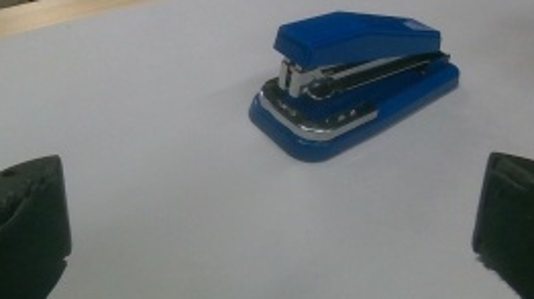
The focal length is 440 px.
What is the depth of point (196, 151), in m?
0.23
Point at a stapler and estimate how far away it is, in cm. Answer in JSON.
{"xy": [365, 68], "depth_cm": 24.1}
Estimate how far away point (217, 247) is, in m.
0.18
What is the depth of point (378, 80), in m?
0.24
